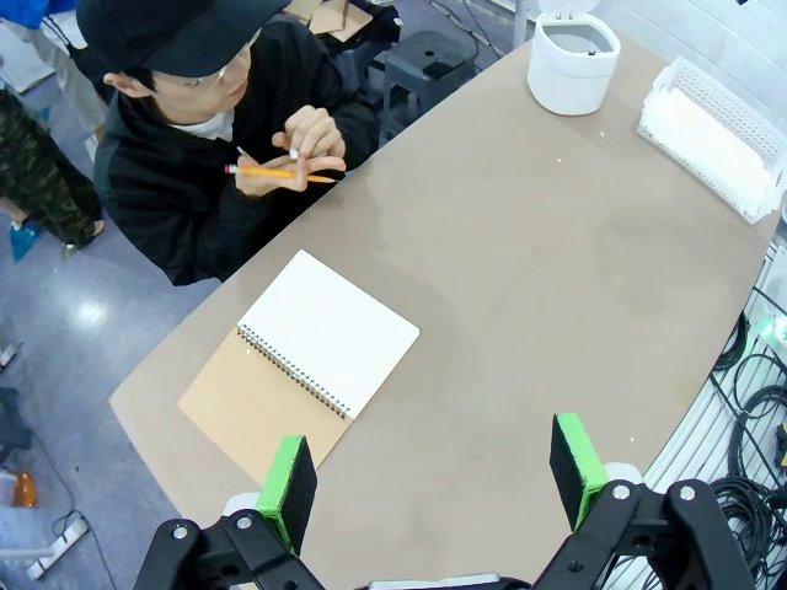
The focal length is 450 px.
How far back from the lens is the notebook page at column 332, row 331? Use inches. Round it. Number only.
23
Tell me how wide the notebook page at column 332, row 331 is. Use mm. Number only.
133
